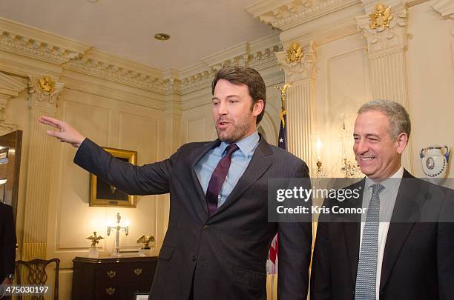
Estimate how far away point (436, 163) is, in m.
3.746
